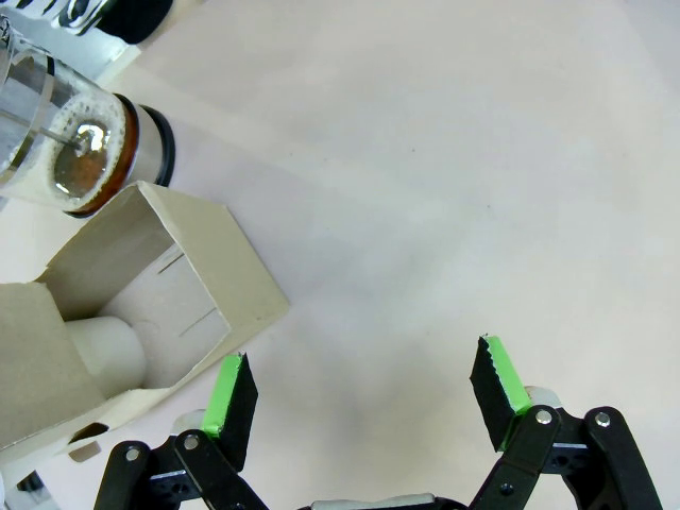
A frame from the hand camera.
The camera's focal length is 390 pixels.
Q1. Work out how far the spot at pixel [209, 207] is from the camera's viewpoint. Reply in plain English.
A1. The depth is 22 centimetres.

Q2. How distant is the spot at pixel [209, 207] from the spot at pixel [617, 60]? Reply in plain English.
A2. That's roughly 32 centimetres.

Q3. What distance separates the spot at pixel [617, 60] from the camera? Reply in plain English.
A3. Looks like 22 centimetres.

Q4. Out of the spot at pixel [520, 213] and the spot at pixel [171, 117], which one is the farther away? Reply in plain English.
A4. The spot at pixel [171, 117], it's more distant.

